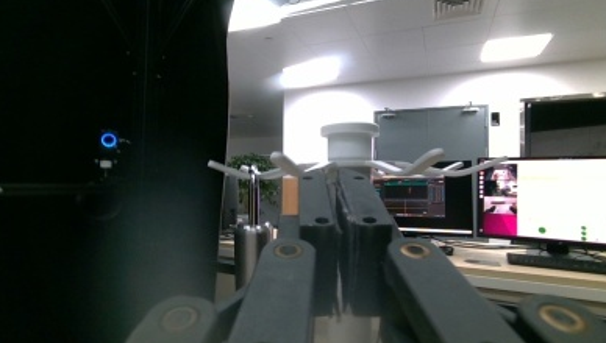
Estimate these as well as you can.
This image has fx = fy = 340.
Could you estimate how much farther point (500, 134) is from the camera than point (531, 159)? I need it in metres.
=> 2.47 metres
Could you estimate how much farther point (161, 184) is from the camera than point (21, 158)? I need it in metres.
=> 0.28 metres
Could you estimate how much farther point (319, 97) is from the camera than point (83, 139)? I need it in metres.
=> 3.59 metres
